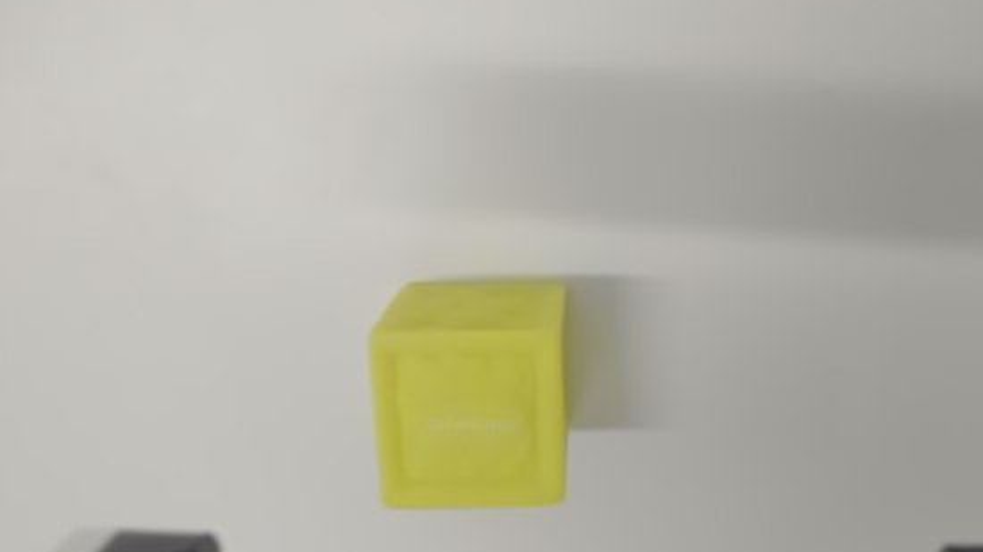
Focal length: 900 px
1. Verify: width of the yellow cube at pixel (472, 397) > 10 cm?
no
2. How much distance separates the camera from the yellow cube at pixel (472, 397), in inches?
9.9
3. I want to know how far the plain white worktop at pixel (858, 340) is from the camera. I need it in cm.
30.2
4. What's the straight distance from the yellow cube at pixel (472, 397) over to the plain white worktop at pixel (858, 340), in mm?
133
